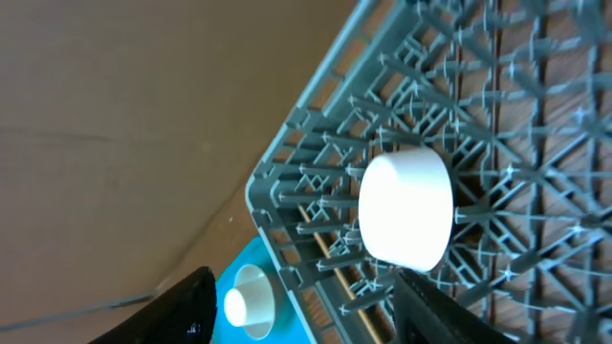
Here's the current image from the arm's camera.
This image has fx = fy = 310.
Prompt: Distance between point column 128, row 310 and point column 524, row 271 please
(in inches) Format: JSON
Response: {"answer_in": 44.5}

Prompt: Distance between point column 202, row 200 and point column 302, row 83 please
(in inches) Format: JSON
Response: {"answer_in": 13.0}

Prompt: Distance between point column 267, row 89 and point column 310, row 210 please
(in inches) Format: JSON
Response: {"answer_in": 7.9}

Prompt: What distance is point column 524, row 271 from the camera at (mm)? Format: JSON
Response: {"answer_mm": 280}

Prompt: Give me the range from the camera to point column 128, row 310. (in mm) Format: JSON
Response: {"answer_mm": 1013}

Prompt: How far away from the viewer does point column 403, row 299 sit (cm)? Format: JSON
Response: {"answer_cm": 8.6}

